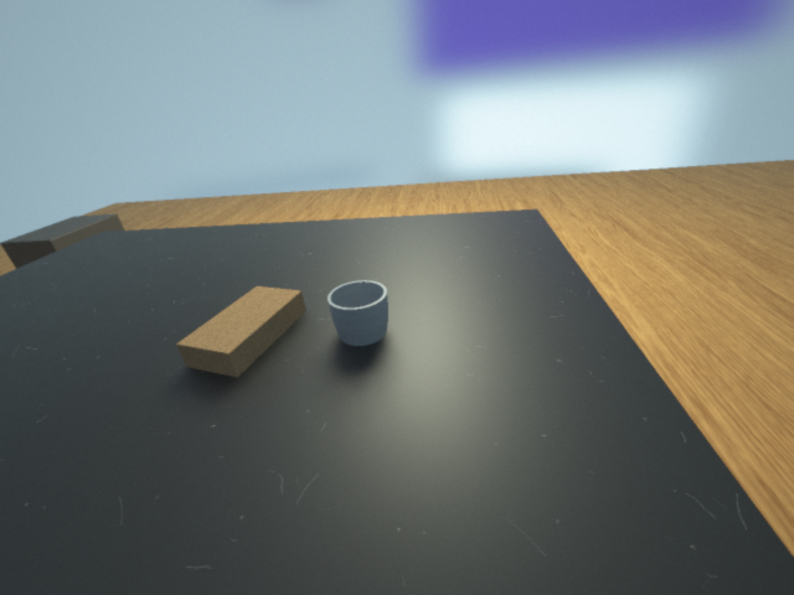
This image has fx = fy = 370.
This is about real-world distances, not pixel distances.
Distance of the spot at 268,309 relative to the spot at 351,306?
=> 10.3 cm
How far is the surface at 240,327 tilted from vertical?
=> 90°
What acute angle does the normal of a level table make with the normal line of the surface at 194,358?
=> 90°
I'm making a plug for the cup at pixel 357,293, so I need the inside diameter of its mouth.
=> 6.3 cm
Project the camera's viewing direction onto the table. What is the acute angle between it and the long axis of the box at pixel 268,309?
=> 23°
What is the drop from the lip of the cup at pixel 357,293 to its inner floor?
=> 4.5 cm
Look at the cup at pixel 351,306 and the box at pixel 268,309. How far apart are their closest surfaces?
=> 6.5 cm
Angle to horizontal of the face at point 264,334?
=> 89°
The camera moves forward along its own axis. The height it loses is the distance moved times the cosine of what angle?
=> 61°
